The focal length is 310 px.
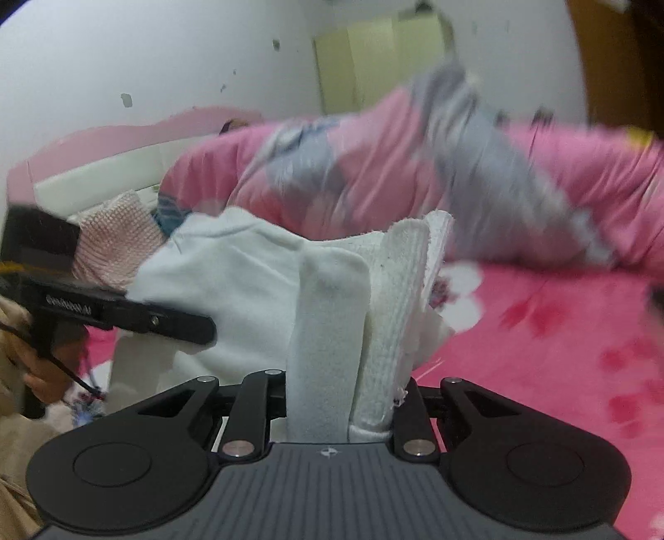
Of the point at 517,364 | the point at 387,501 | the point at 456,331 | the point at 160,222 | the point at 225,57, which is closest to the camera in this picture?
the point at 387,501

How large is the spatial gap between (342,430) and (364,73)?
2395mm

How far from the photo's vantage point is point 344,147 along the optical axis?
52.1 centimetres

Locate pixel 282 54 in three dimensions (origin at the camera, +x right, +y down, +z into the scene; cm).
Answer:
(-35.6, -168.0, 180.2)

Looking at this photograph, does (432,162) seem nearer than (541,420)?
No

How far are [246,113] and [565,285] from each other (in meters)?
1.90

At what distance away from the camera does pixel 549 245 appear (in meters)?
0.44

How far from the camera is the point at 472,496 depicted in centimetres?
4.1

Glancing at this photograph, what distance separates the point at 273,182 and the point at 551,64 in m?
2.22

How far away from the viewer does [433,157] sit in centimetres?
50.3

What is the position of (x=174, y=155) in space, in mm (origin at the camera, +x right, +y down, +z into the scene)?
(-765, -628, 1292)

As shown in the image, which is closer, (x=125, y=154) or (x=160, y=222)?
(x=160, y=222)

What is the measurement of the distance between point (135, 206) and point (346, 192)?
1.873 feet

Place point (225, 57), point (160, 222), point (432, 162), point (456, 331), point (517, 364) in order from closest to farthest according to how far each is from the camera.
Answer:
point (517, 364) < point (456, 331) < point (432, 162) < point (160, 222) < point (225, 57)

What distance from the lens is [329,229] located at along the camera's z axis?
1.860 ft

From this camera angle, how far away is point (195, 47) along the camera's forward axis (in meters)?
1.28

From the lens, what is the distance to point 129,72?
1027 millimetres

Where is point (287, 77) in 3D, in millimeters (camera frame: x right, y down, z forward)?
(-318, -1505, 1888)

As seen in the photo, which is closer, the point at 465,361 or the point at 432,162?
the point at 465,361

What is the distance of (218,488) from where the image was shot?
44 mm

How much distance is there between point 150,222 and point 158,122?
903 millimetres

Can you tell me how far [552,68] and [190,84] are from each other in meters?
2.32

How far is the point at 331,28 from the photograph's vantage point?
210.8 centimetres
